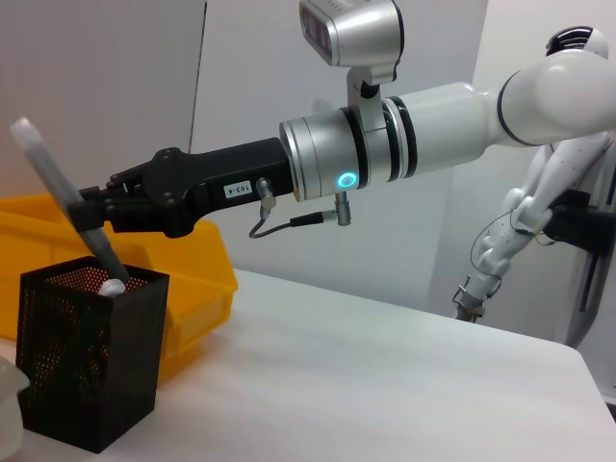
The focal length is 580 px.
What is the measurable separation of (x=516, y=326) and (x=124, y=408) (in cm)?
235.3

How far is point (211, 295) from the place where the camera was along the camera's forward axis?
558 mm

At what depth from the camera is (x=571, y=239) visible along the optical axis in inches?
76.07

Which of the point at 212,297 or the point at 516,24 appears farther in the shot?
the point at 516,24

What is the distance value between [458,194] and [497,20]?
2.308 feet

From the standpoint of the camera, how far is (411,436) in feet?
1.590

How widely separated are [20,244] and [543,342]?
645 millimetres

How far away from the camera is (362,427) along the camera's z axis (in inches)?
19.08

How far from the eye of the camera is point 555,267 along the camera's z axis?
2.431 metres

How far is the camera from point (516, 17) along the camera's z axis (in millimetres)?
2325

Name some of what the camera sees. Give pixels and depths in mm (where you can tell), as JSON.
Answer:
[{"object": "glue stick", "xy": [65, 204]}, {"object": "holder", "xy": [92, 357], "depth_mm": 382}]

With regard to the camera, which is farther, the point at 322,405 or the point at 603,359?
the point at 603,359

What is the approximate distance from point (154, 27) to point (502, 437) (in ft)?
2.050

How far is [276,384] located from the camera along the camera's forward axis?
0.540 m

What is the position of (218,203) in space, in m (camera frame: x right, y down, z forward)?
(-0.060, -0.022, 0.423)

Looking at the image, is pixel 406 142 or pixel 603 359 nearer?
pixel 406 142

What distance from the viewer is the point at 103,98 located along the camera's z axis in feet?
2.277

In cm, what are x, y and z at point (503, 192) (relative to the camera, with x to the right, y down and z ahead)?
(83.2, -16.8, 243.4)
